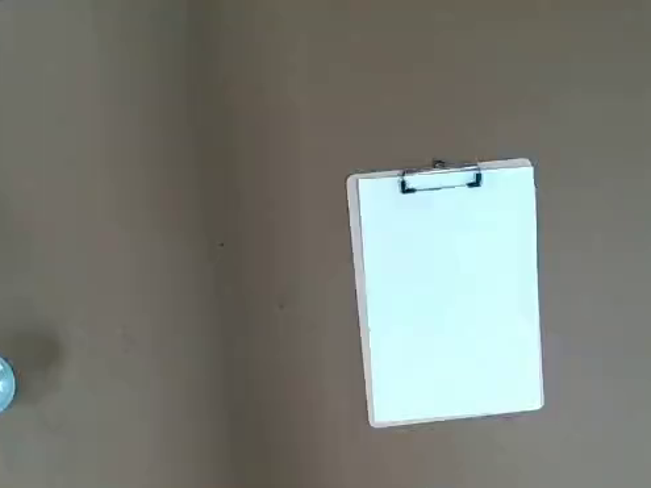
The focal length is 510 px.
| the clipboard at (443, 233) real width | 21.8cm |
